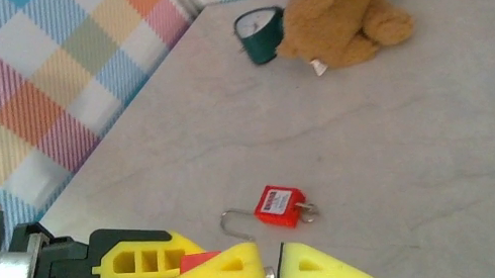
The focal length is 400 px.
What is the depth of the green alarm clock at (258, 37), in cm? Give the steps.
Real span ≈ 9.7 cm
Opposite edges: (258, 8), (258, 64)
Span in pixels = 64 - 8 = 56 px
Depth = focal length × real span / span in pixels = 400 × 9.7 / 56 = 69.3 cm
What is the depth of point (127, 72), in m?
0.86
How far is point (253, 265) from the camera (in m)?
0.08
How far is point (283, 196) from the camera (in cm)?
42.9
